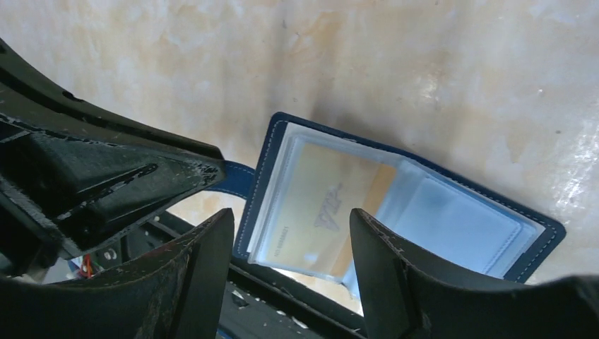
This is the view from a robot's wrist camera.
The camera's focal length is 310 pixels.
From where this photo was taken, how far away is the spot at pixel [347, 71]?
17.6 cm from the camera.
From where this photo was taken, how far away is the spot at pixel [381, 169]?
16.2 cm from the camera.
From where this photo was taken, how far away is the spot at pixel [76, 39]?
30.1 cm from the camera.
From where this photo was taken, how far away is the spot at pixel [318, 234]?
17.9 cm from the camera.
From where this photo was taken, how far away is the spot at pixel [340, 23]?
17.1 cm from the camera.
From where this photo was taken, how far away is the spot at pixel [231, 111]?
22.6 cm from the camera.
